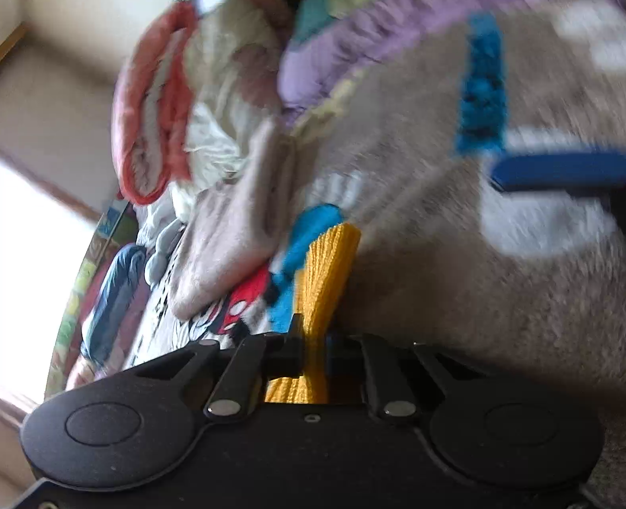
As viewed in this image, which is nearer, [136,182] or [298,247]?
[298,247]

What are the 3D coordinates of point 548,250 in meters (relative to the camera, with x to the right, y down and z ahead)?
(0.083, -0.001, 0.080)

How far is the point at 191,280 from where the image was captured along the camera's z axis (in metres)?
0.339

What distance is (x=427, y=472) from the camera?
41 mm

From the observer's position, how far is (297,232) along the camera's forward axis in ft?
0.779

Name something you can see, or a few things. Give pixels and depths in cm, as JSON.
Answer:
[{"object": "cartoon-print sheet", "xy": [231, 310], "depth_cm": 27.5}, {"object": "folded beige garment", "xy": [231, 243], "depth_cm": 27.9}, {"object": "blue garment", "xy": [112, 290], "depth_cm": 105.2}, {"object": "fuzzy grey blanket", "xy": [450, 295], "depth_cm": 10.7}, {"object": "yellow knit cloth", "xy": [327, 270], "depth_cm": 12.2}, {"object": "white sheet", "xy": [216, 135], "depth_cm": 54.6}]

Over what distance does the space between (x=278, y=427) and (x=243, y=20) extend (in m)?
0.720

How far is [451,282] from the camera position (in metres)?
0.109

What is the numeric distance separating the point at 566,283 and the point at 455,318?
0.044 metres

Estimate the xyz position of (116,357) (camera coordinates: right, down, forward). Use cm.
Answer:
(-81.8, 42.8, 98.2)

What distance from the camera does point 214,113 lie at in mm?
531

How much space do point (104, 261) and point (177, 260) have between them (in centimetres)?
133.7

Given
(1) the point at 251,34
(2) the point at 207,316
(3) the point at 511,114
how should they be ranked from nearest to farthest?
1. (3) the point at 511,114
2. (2) the point at 207,316
3. (1) the point at 251,34

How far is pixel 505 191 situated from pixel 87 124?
6.668 ft

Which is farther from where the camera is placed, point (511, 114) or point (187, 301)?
point (187, 301)

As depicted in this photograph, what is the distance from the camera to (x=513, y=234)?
96 millimetres

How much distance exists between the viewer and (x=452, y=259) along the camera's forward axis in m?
0.114

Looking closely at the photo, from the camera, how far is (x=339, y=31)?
0.342m
